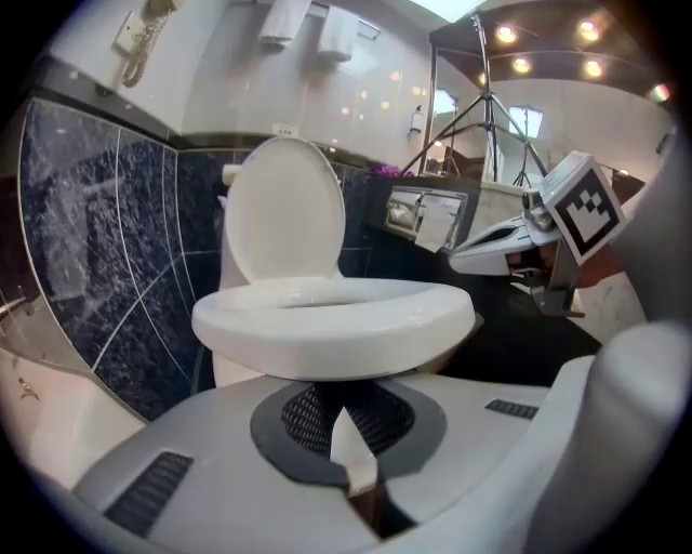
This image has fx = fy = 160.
**Question:** please estimate depth for the spot at pixel (425, 227)
(Unit: millimeters) Tell me briefly.
**Answer:** In camera coordinates, the spot at pixel (425, 227) has a depth of 489 millimetres.

**Question:** What is the distance between the camera and the spot at pixel (374, 174)? (Unit: millimeters) Tell me briefly.
**Answer:** The spot at pixel (374, 174) lies at roughly 725 millimetres from the camera.

**Question:** Tell me the distance from the viewpoint to the spot at pixel (449, 185). (Unit: millimeters) Tell me briefly.
**Answer:** The distance between the lens and the spot at pixel (449, 185) is 396 millimetres.

**Question:** Relative to the camera, is the spot at pixel (239, 207) farther off than the spot at pixel (355, 193)?
**Answer:** Nope.

